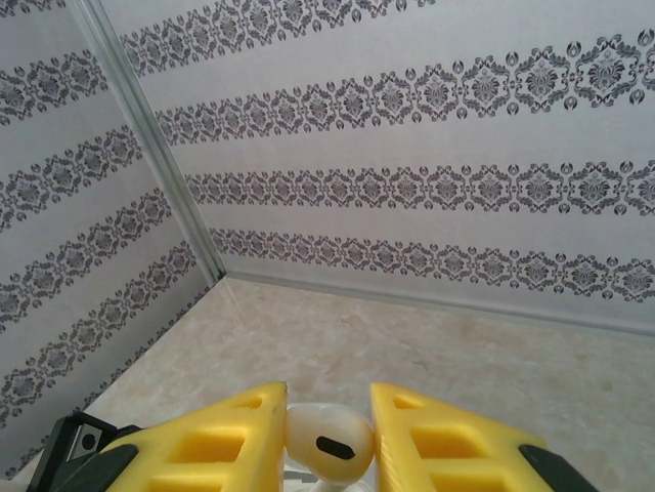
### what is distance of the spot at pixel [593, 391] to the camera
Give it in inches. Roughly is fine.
19 inches

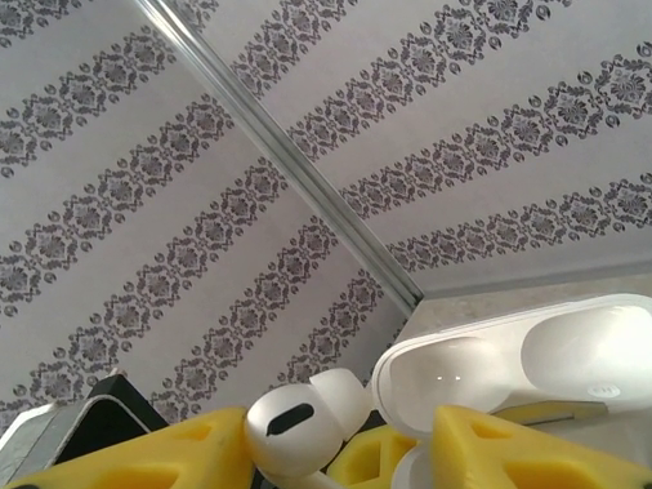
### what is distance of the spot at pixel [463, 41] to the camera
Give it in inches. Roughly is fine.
22 inches

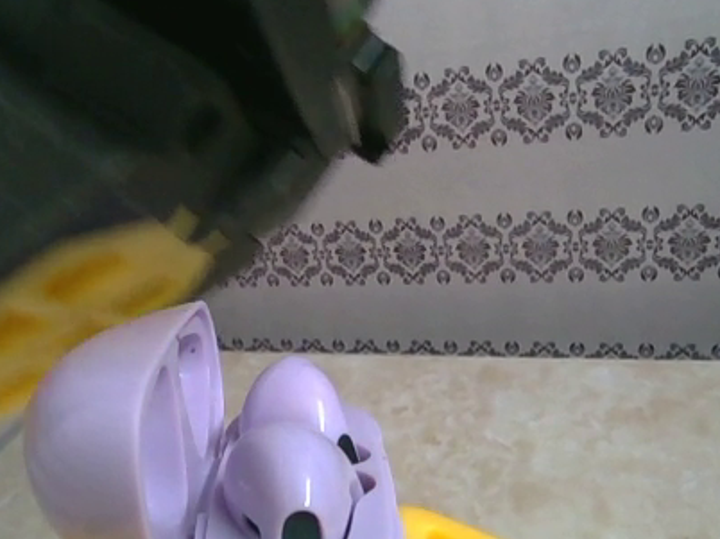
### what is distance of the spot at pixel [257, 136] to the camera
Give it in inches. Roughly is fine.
3 inches

